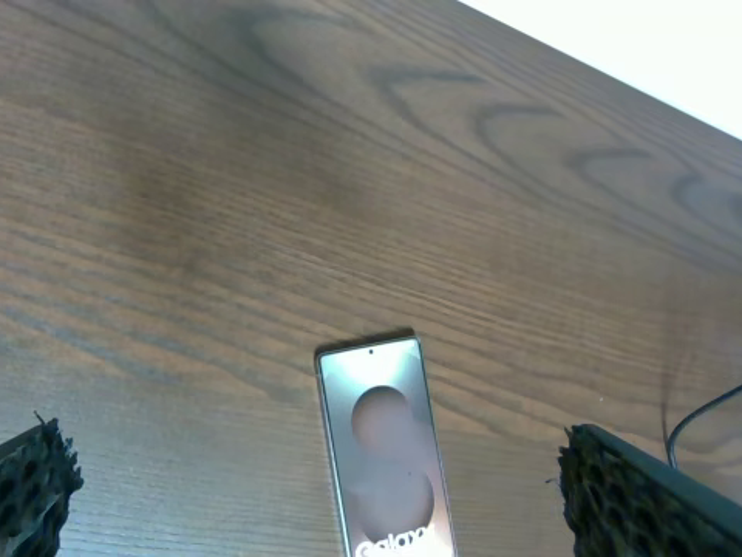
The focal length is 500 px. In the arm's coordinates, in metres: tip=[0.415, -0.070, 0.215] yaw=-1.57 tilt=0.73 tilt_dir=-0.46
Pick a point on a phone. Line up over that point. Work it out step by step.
Phone: pixel (387, 466)
Going straight down, the gripper lands at: (166, 399)
Gap right in the picture ≈ 0.147 m
Gap up in the picture ≈ -0.046 m
Picture right, in the arm's axes = (cos(yaw), sin(yaw)) = (cos(-1.57), sin(-1.57)) = (0.001, -1.000)
Picture up, in the arm's axes = (-sin(yaw), cos(yaw)) = (1.000, 0.001)
Move = gap right × picture right + gap up × picture up = 0.147 × (0.001, -1.000) + (-0.046) × (1.000, 0.001) = (-0.046, -0.147) m
New position = tip + move = (0.415, -0.070) + (-0.046, -0.147) = (0.369, -0.217) m
Distance to move = √((-0.046)² + (-0.147)²) = 0.154 m
Lined up before the move (within 0.02 m)? 0.154 ≥ 0.02, so no
